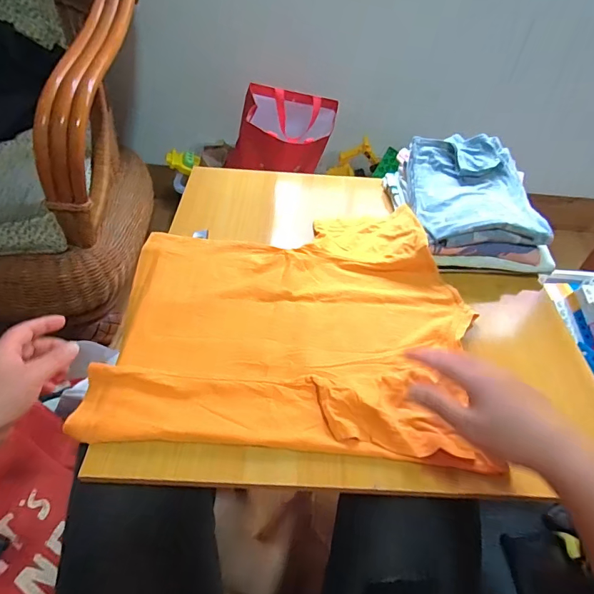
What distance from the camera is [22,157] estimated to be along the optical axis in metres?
0.938

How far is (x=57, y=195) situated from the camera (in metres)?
0.809

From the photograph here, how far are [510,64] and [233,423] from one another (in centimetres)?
141.6

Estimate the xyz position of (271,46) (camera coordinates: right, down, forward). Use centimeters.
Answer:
(-8.2, -81.5, 134.2)

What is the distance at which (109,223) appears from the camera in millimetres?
981

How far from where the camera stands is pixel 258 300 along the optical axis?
1.888 ft

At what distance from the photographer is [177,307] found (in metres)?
0.551

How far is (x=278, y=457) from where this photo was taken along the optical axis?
428 millimetres

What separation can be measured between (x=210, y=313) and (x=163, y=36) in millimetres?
1176

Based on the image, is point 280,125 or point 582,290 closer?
point 582,290

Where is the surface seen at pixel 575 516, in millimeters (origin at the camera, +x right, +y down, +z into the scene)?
(213, 168, 316)

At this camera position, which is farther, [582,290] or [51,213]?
[51,213]

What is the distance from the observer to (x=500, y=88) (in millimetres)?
1349

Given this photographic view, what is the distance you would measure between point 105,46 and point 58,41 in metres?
0.354

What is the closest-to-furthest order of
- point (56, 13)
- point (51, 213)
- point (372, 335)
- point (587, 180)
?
point (372, 335)
point (51, 213)
point (56, 13)
point (587, 180)

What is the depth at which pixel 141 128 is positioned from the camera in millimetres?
1421

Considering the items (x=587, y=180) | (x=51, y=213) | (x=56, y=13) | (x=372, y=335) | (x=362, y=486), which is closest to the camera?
(x=362, y=486)

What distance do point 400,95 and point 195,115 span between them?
2.341ft

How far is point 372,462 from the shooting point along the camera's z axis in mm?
436

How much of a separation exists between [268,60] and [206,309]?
3.733ft

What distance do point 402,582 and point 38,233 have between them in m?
0.857

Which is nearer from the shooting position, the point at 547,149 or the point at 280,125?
the point at 280,125

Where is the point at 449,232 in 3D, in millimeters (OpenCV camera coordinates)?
(226, -96, 614)
